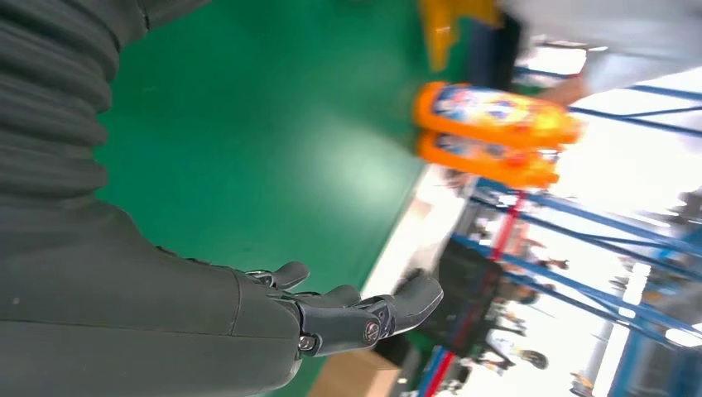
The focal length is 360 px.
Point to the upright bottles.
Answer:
(489, 131)

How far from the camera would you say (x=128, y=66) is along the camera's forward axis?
0.833 ft

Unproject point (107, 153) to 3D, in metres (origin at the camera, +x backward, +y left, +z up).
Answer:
(-0.263, 0.181, 0.036)

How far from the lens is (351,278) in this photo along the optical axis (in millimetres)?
697

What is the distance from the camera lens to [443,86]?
653 mm

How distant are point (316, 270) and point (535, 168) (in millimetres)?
423

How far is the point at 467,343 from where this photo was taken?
54.35 inches

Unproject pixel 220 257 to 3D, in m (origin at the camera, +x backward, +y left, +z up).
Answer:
(-0.394, 0.143, -0.061)

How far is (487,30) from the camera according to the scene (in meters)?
0.702

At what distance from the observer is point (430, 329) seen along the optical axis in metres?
1.389

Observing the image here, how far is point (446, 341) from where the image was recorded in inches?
54.29

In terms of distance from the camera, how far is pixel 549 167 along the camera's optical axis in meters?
0.634
